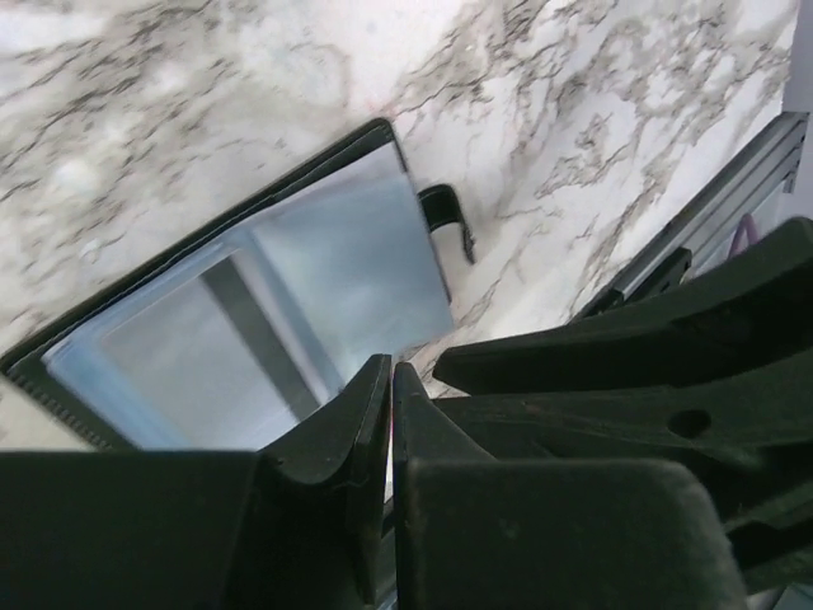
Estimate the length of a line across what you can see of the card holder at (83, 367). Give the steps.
Actual size ≈ 18.1 cm
Opposite edges: (78, 433), (455, 197)
Apparent size = √((455 - 78)² + (433 - 197)²) = 445 px
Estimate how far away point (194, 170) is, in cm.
16.5
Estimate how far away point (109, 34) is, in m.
0.138
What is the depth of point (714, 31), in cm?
33.7
